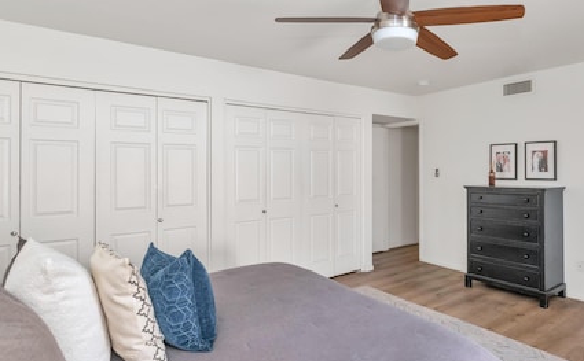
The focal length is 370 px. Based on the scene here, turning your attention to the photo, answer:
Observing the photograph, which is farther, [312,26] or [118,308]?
[312,26]

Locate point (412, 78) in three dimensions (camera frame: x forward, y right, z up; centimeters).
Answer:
(418, 145, 120)

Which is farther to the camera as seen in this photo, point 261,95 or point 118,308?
point 261,95

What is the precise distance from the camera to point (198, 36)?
3203 mm

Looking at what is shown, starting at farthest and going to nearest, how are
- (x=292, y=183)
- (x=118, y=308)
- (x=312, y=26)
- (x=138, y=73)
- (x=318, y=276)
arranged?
(x=292, y=183)
(x=138, y=73)
(x=312, y=26)
(x=318, y=276)
(x=118, y=308)

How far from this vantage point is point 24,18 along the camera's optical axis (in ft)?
9.88

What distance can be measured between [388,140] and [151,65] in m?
3.87

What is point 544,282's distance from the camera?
3187 millimetres

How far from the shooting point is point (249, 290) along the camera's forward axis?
6.95 ft

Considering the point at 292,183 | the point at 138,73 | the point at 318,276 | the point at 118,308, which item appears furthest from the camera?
the point at 292,183

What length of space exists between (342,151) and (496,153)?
1875 mm

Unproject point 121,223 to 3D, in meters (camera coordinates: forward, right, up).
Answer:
(3.44, -1.43, -0.37)

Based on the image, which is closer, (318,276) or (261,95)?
(318,276)

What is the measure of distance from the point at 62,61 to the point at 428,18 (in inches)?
111

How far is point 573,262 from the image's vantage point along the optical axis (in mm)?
3354

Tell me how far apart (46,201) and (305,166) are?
2.40 metres

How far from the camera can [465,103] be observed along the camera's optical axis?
444 cm

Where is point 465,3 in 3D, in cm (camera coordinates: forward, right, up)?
(227, 114, 116)

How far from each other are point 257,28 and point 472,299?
3216mm

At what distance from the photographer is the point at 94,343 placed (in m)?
1.28

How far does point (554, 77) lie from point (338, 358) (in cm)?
384

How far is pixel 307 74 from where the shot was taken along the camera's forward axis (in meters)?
4.19

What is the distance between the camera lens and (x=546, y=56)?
3195 mm
